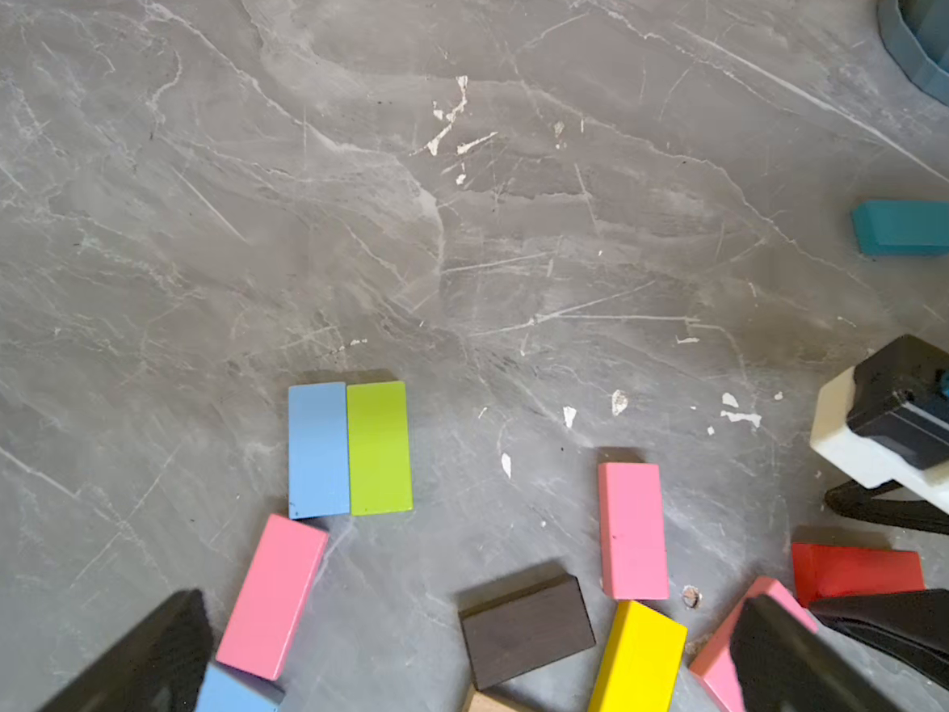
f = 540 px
- Between the light blue block at 320,407 and the teal building block at 896,225, which would max() with key set to pixel x return, the teal building block at 896,225 or the light blue block at 320,407?
A: the light blue block B: the teal building block
- B
- Suppose the picture is reflected across a vertical line. Would the green block at 379,401 then sit to the left or right of the yellow block at 643,660?
A: right B: left
- A
- Does the right side of the frame lie nearer to the teal building block at 896,225 than the left side does?
A: no B: yes
- B
- Slicing the image top to bottom at a point between the light blue block at 320,407 and the dark brown block at 524,629, would the light blue block at 320,407 be in the left or right half?
A: left B: right
- A
- With x increasing rightward, is the step dx from the image centre to the yellow block at 643,660 positive?
A: no B: yes
- B
- Cropping away the upper part of the picture bit by bit, which of the dark brown block at 524,629 or the green block at 379,401 is the last to remain?
A: the green block B: the dark brown block
- B
